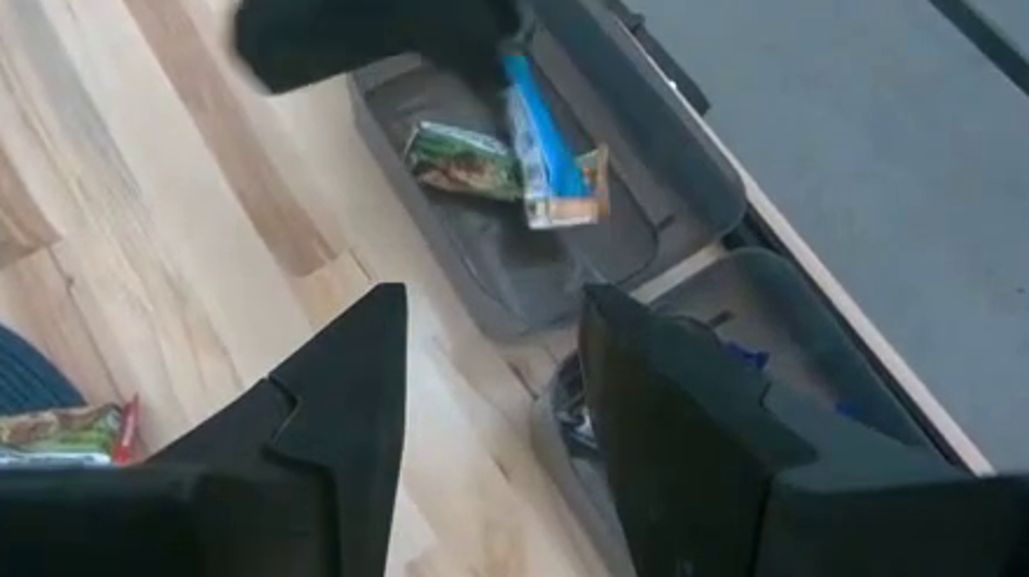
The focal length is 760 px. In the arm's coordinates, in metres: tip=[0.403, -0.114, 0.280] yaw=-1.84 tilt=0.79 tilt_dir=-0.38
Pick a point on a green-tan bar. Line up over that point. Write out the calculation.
Green-tan bar: at (468, 162)
Going straight down, the gripper lands at: (383, 465)
Error right in the image ≈ 0.042 m
Error up in the image ≈ 0.157 m
Image right, in the arm's axes = (cos(yaw), sin(yaw)) = (cos(-1.84), sin(-1.84)) = (-0.266, -0.964)
Image up, in the arm's axes = (-sin(yaw), cos(yaw)) = (0.964, -0.266)
Move = error right · image right + error up · image up = 0.042 · (-0.266, -0.964) + 0.157 · (0.964, -0.266) = (0.140, -0.082) m
New position = tip + move = (0.403, -0.114) + (0.140, -0.082) = (0.543, -0.196) m
Length of the move = √(0.140² + (-0.082)²) = 0.162 m
Lined up to begin with (within 0.02 m)? 0.162 ≥ 0.02, so no
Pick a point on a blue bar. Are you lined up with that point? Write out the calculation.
Blue bar: at (539, 155)
Going straight down, the gripper lands at: (383, 465)
Error right in the image ≈ 0.078 m
Error up in the image ≈ 0.155 m
Image right, in the arm's axes = (cos(yaw), sin(yaw)) = (cos(-1.84), sin(-1.84)) = (-0.266, -0.964)
Image up, in the arm's axes = (-sin(yaw), cos(yaw)) = (0.964, -0.266)
Move = error right · image right + error up · image up = 0.078 · (-0.266, -0.964) + 0.155 · (0.964, -0.266) = (0.129, -0.116) m
New position = tip + move = (0.403, -0.114) + (0.129, -0.116) = (0.532, -0.230) m
Length of the move = √(0.129² + (-0.116)²) = 0.173 m
Lined up (within 0.02 m)? 0.173 ≥ 0.02, so no
